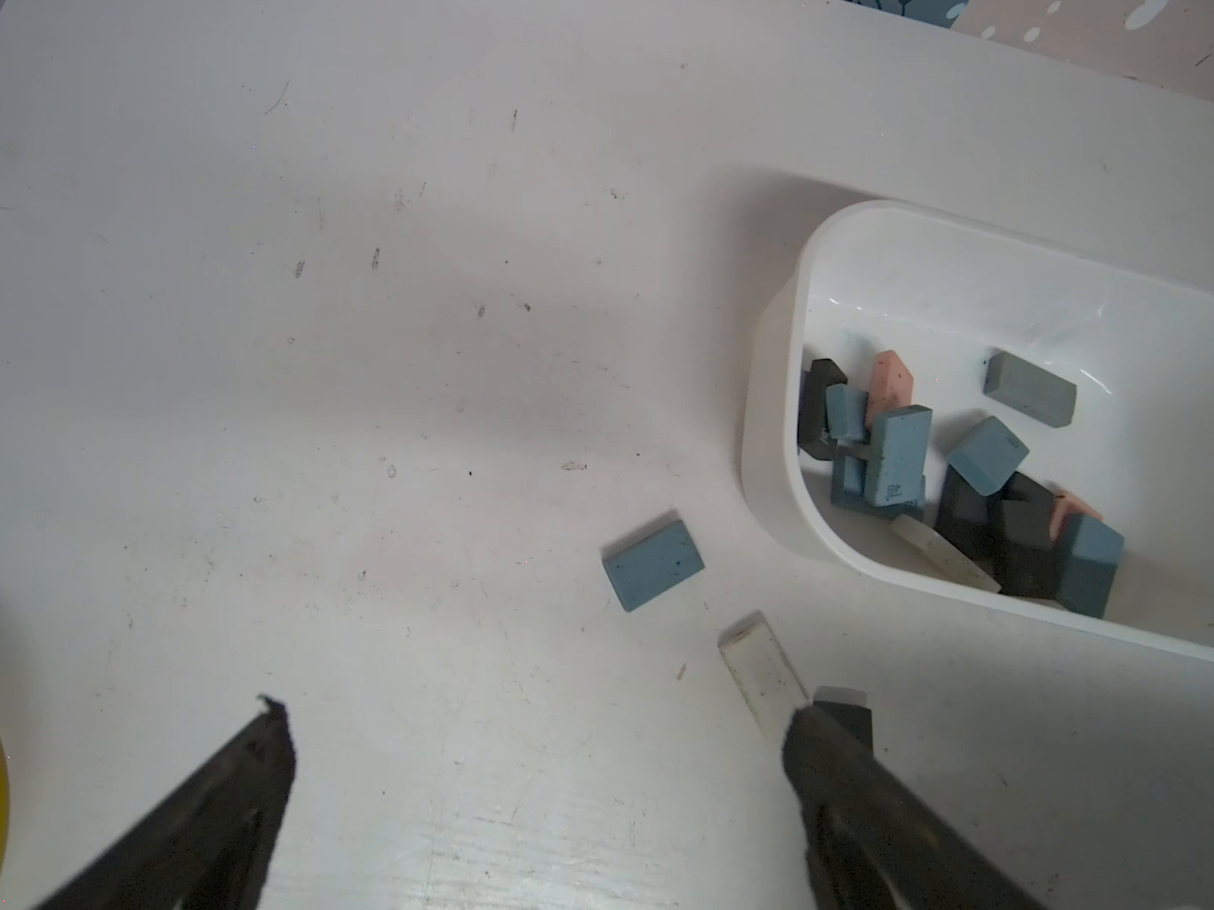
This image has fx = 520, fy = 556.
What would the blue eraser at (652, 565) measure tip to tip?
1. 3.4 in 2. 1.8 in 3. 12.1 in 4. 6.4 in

2

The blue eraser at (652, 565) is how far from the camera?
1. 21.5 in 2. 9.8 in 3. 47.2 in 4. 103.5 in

2

